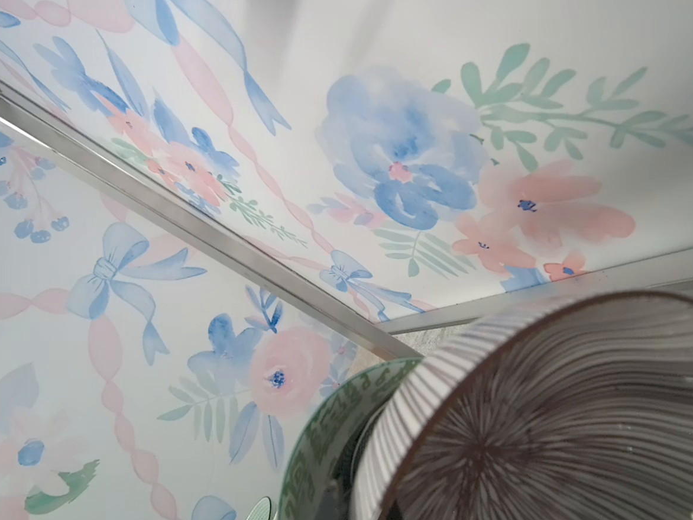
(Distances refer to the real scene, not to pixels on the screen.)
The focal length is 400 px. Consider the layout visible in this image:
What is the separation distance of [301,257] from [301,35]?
366mm

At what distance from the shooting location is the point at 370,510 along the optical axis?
0.219 ft

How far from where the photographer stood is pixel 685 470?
0.101 metres

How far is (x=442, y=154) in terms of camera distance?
0.283 m

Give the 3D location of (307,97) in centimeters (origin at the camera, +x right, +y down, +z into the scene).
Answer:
(-3.0, -11.5, 31.1)

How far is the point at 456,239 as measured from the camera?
1.166 ft

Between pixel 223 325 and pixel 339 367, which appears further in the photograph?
pixel 339 367

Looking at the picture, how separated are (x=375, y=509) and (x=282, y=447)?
0.629m

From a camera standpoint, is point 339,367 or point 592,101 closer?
point 592,101

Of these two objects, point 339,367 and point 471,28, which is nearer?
point 471,28

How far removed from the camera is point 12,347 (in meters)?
0.544

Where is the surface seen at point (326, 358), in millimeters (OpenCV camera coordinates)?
(-36, 163, 692)

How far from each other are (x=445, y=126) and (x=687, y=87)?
124 mm

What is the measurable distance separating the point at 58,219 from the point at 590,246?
680mm

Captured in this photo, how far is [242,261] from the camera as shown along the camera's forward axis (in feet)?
0.713

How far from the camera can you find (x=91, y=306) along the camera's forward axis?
1.936ft

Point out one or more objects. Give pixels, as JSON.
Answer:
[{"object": "pink-striped bowl", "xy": [589, 478]}]

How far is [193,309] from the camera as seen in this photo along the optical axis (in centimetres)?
63.8
